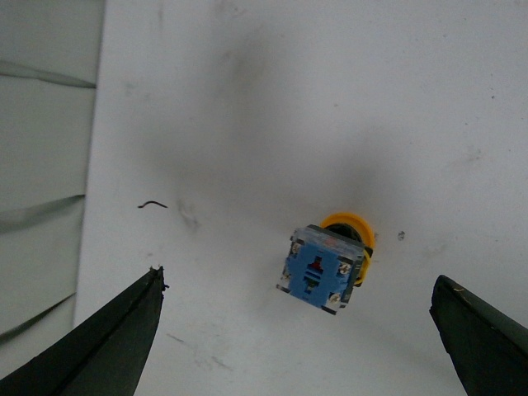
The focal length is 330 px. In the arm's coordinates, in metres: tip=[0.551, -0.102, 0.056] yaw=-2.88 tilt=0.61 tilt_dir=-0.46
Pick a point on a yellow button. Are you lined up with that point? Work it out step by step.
Yellow button: at (323, 269)
Going straight down, the gripper lands at: (367, 212)
Error right in the picture ≈ -0.006 m
Error up in the picture ≈ -0.017 m
Picture right, in the arm's axes = (cos(yaw), sin(yaw)) = (cos(-2.88), sin(-2.88)) = (-0.966, -0.259)
Picture up, in the arm's axes = (-sin(yaw), cos(yaw)) = (0.259, -0.966)
Move = error right · picture right + error up · picture up = -0.006 · (-0.966, -0.259) + (-0.017) · (0.259, -0.966) = (0.001, 0.018) m
Target = tip + move = (0.551, -0.102) + (0.001, 0.018) = (0.552, -0.084) m
Distance to move = √(0.001² + 0.018²) = 0.018 m
Lined up (within 0.02 m)? 0.018 < 0.02, so yes
